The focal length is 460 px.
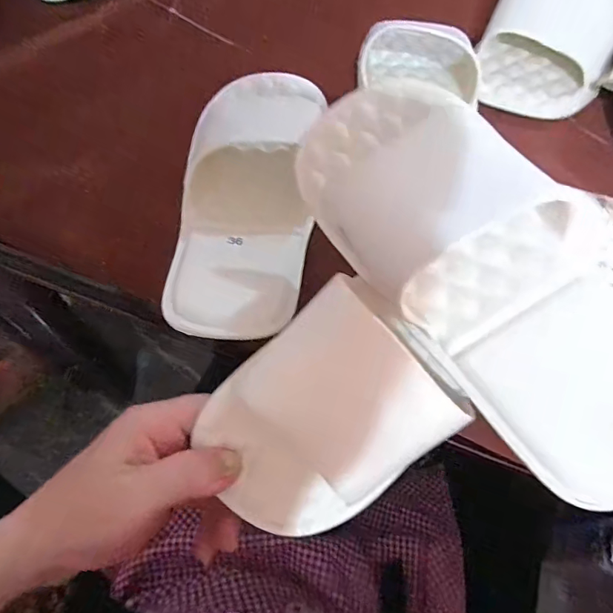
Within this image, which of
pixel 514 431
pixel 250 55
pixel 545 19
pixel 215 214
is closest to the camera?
pixel 514 431

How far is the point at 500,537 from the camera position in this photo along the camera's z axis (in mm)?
499

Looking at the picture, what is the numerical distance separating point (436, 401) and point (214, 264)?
15.7 centimetres

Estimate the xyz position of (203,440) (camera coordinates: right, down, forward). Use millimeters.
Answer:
(-53, 69, 237)

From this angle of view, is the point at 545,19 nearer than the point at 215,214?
No

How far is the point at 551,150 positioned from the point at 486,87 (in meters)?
0.08

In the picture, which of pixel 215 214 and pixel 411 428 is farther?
pixel 215 214

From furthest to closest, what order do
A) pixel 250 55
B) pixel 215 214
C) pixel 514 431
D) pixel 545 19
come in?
1. pixel 250 55
2. pixel 545 19
3. pixel 215 214
4. pixel 514 431

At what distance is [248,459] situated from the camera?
0.775ft

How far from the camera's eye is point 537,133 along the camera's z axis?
1.282 feet

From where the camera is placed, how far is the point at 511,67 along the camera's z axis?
0.42 metres

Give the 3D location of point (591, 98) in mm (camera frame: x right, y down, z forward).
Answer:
(240, -174, 399)

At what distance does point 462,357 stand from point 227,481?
132mm

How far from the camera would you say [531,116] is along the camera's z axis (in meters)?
0.39

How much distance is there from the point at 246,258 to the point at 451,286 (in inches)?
5.17

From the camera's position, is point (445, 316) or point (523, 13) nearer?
point (445, 316)

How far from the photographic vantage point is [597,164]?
376 mm

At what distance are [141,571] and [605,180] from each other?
0.51 meters

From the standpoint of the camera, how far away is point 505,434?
0.724 ft

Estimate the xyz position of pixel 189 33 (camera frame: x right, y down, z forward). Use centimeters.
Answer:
(-11.6, -26.9, 46.6)

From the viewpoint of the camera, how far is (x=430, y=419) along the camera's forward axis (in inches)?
8.80

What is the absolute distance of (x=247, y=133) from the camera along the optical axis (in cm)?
37.1

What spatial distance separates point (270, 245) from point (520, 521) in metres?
0.41
